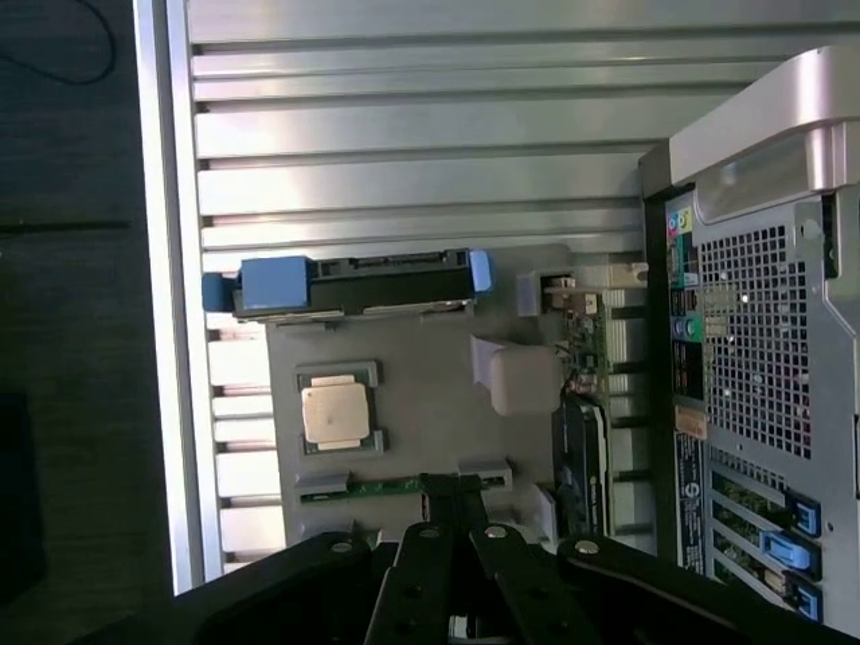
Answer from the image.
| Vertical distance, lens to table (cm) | 37.0 |
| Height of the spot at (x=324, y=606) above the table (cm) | 27.5 |
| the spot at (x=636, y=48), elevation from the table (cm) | 0.0 |
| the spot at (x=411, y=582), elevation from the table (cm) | 28.3 |
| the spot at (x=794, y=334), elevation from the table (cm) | 12.5 |
